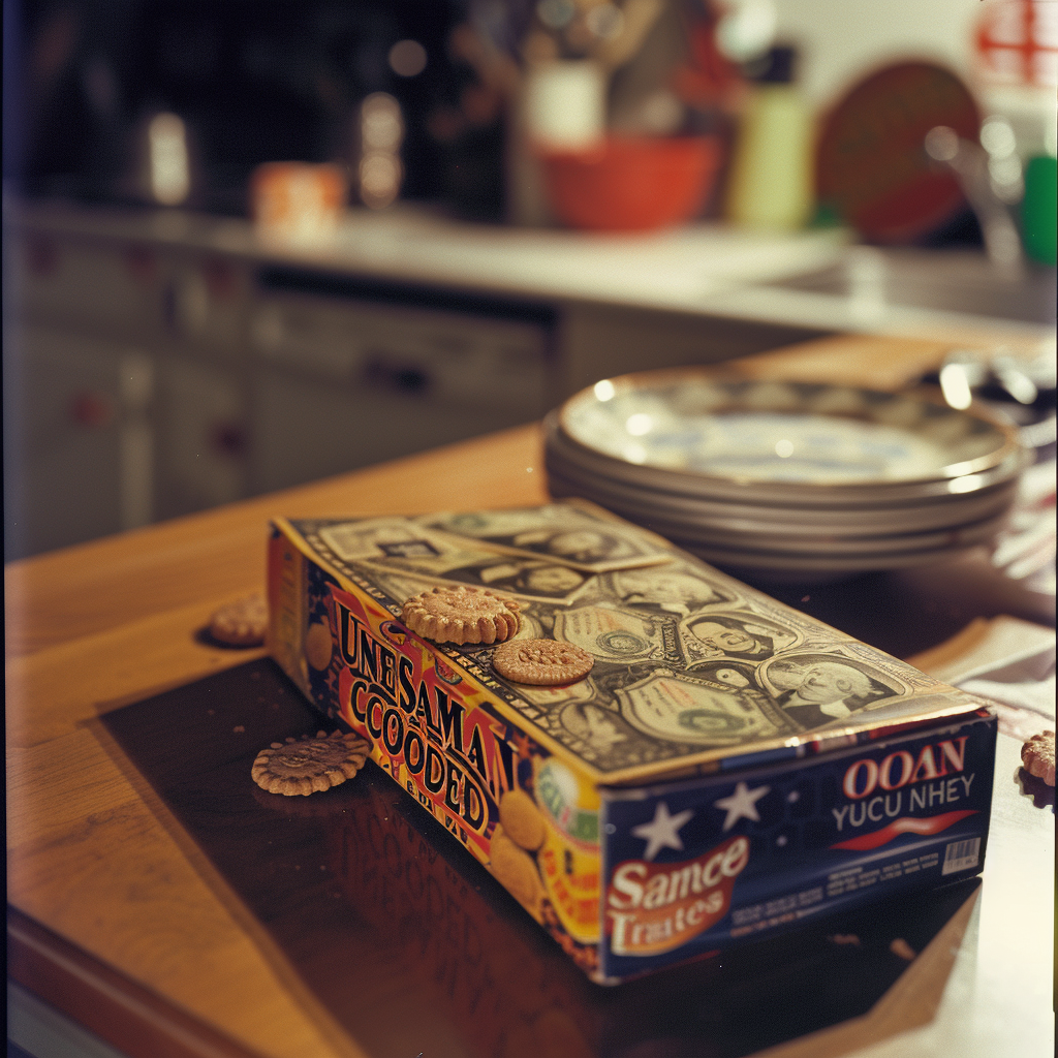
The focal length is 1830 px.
The round cookie at pixel (461,615) and the stack of plates at pixel (786,470) are 26 cm apart.
Judging from the image, the stack of plates is about 23 cm long.
The estimate for the length of the round cookie at pixel (461,615) is 5 cm.
